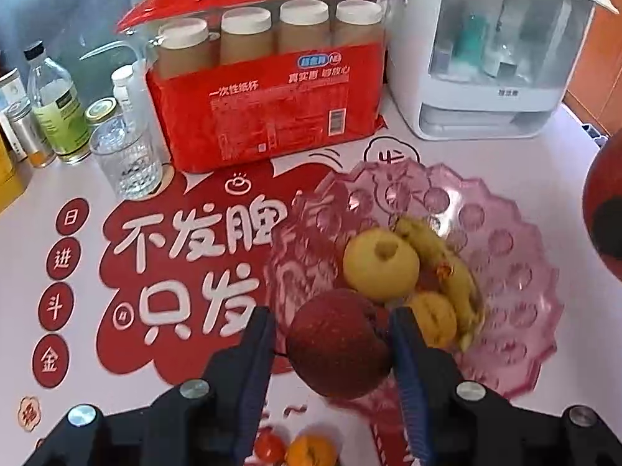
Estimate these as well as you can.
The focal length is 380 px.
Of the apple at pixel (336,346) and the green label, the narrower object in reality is the apple.
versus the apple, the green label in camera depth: farther
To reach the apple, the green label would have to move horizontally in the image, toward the right.
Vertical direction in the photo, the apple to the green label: up.
